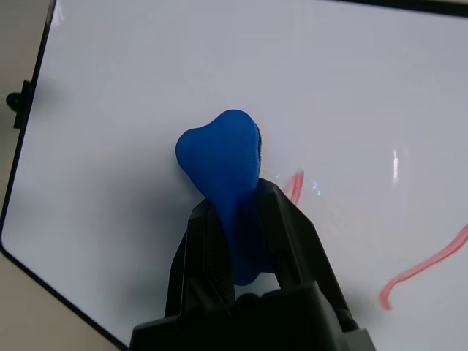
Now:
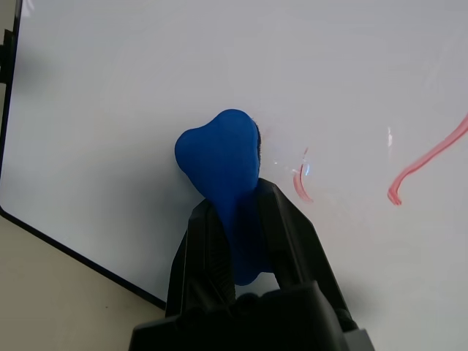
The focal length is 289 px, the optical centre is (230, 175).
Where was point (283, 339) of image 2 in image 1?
on the gripper
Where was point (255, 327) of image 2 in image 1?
on the gripper
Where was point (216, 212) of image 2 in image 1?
on the gripper
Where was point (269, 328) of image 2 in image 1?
on the gripper
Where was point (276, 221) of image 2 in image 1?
on the gripper
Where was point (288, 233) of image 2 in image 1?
on the gripper
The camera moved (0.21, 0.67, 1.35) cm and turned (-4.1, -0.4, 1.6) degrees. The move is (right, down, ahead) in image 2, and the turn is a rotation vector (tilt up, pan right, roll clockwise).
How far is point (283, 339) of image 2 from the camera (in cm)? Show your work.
Same point in image 1: it moves with the camera, so can't triangulate
Depth: about 5.9 cm
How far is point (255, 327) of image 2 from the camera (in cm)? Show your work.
Same point in image 1: it moves with the camera, so can't triangulate
Depth: about 6.2 cm
